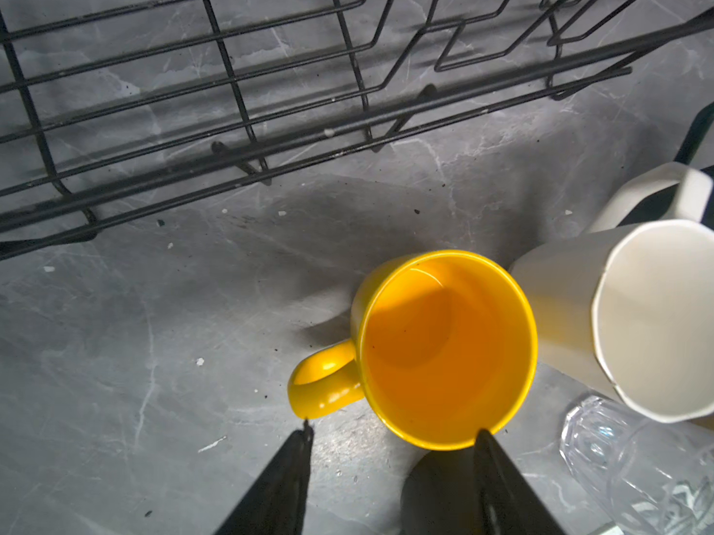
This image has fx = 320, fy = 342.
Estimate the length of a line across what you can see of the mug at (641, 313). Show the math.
True span ≈ 11.3 cm
Opposite edges: (603, 209), (681, 420)
Apparent span = √((681 - 603)² + (420 - 209)²) = 225 px
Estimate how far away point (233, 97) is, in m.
0.218
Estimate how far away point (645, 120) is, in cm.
27.1
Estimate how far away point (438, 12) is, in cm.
24.2
